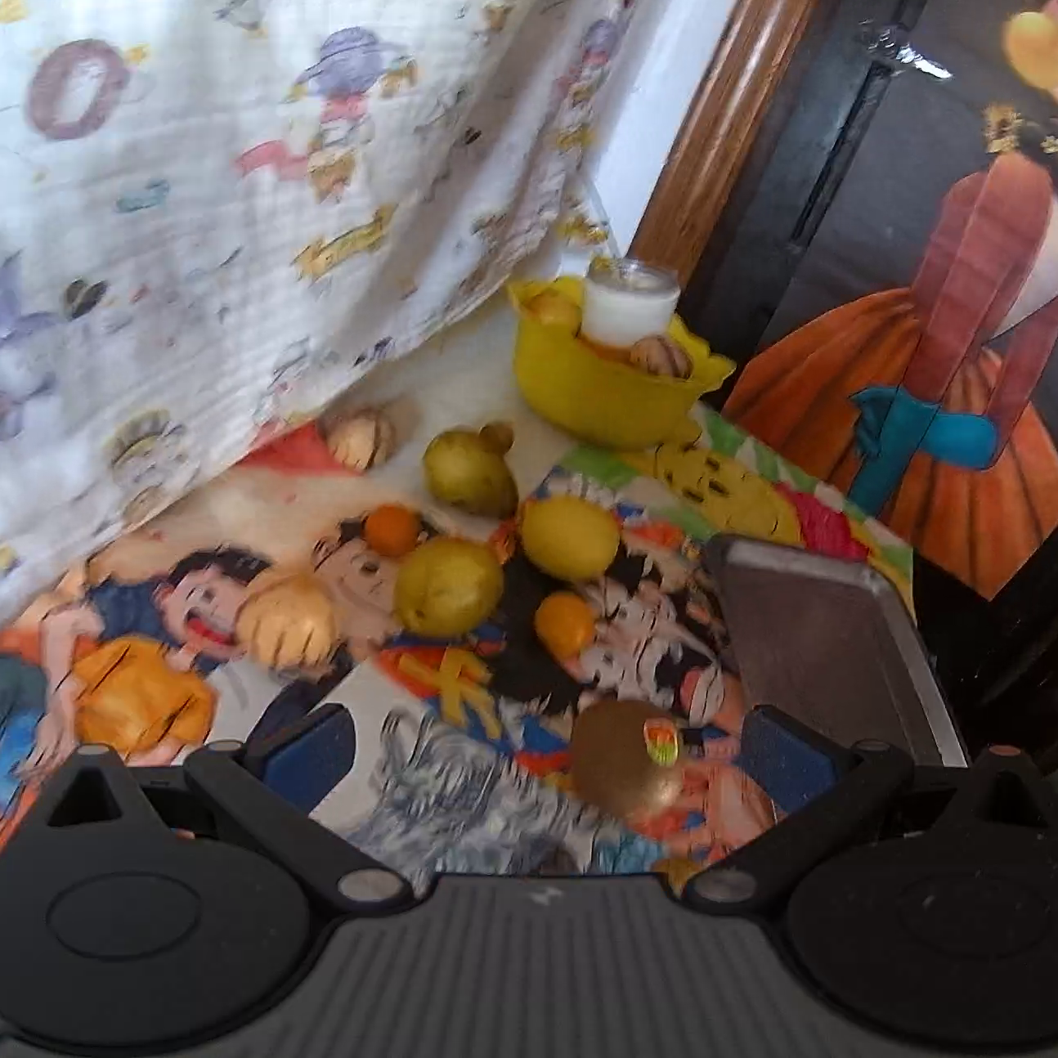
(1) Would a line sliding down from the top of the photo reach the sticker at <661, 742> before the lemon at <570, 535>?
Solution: no
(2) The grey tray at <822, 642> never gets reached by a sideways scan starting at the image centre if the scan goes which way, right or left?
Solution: left
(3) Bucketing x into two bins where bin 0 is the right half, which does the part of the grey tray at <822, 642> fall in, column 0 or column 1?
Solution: column 0
